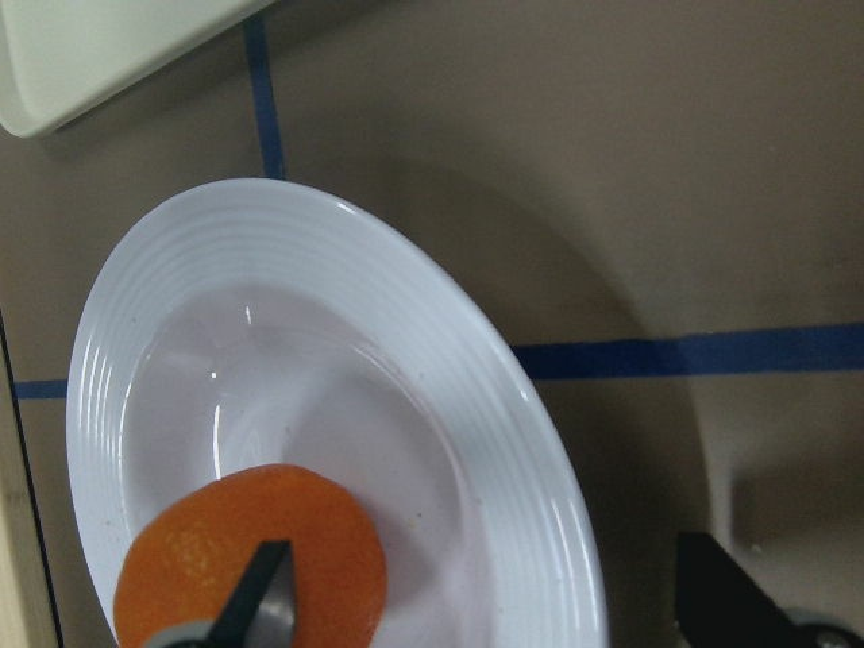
How far to the left or right of where the gripper is pointing is the plate seen at column 262, row 324? Roughly is fine. 0.07 metres left
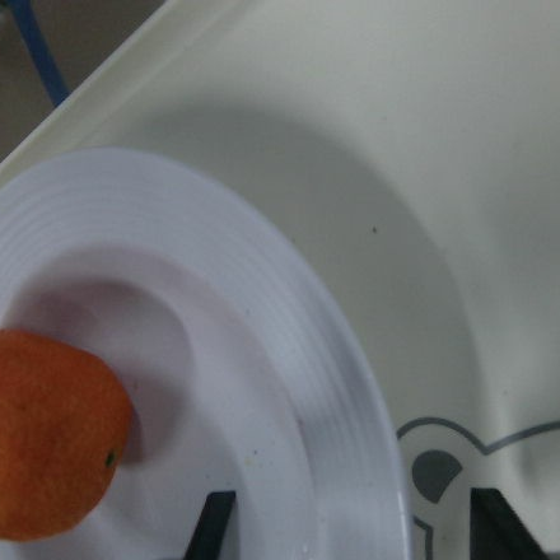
How far to the left or right of where the gripper is pointing is the plate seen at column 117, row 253? Roughly is fine. 0.08 metres left
